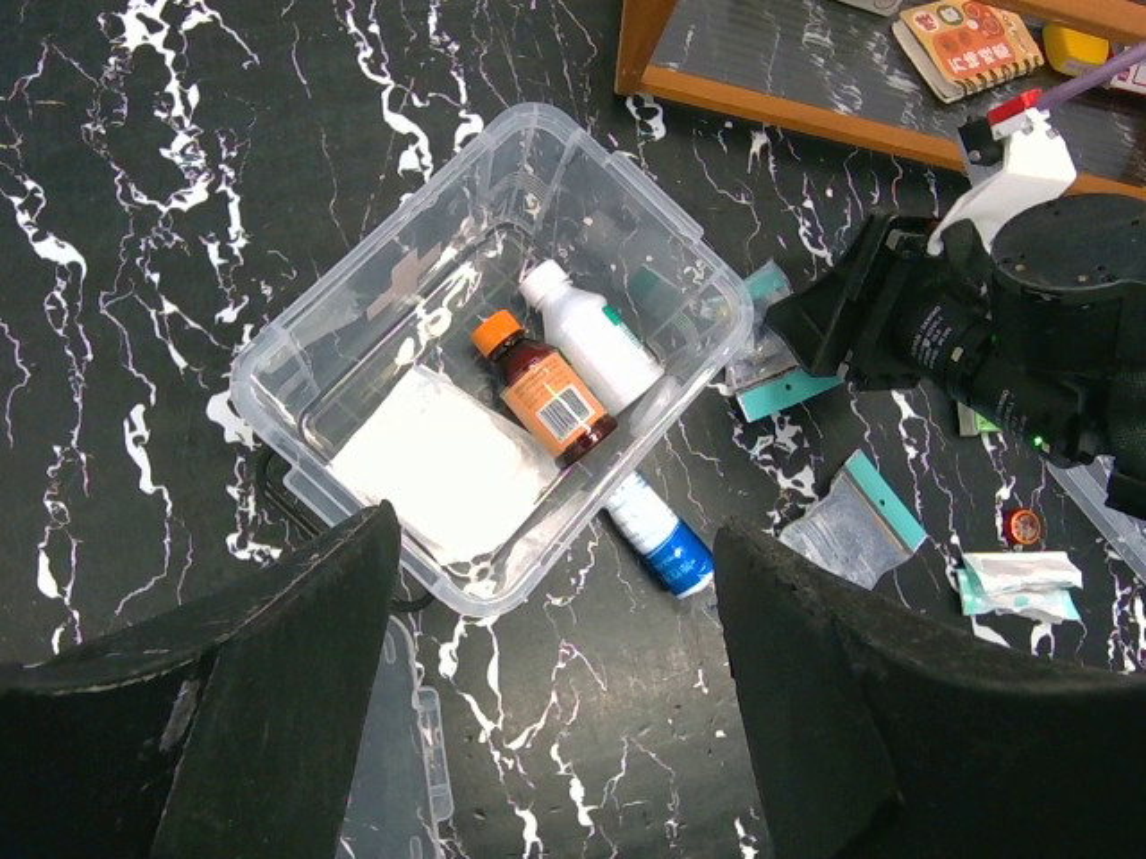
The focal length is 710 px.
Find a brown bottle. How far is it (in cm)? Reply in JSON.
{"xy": [547, 394], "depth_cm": 40.7}
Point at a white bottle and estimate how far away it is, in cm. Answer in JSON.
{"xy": [586, 330], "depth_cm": 41.9}
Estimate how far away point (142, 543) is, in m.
0.394
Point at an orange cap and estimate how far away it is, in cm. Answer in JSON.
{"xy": [504, 323], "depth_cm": 41.6}
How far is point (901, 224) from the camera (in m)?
0.364
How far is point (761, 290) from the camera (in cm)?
48.3
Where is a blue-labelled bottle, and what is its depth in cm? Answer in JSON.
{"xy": [647, 519], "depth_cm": 42.3}
